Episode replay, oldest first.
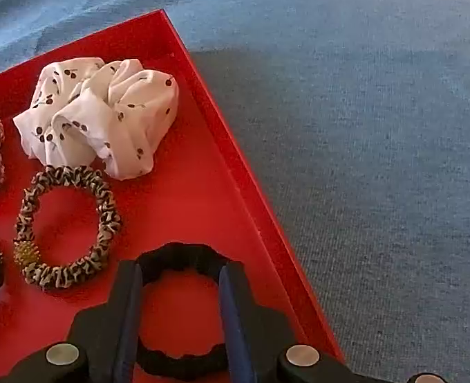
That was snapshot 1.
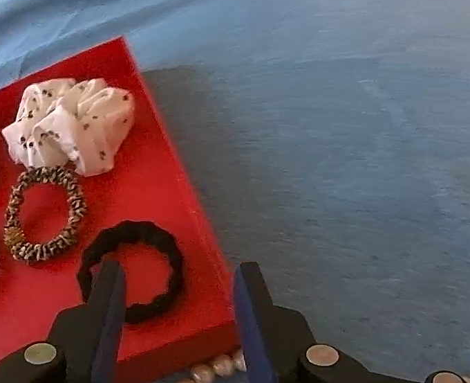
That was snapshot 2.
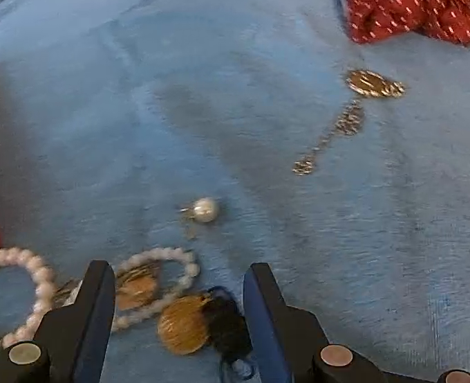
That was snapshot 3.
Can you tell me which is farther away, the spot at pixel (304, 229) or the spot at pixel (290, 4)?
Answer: The spot at pixel (290, 4).
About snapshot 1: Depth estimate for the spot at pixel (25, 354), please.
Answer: 15.8 cm.
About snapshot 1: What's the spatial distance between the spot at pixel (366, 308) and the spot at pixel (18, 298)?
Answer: 15.3 cm.
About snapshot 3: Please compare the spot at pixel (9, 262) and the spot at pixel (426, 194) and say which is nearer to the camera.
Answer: The spot at pixel (426, 194).
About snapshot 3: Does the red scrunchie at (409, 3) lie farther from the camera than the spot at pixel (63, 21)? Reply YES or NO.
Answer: NO.
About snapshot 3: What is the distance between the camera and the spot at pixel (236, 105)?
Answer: 24.1 cm.
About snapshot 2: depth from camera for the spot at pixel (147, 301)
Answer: 19.9 cm.
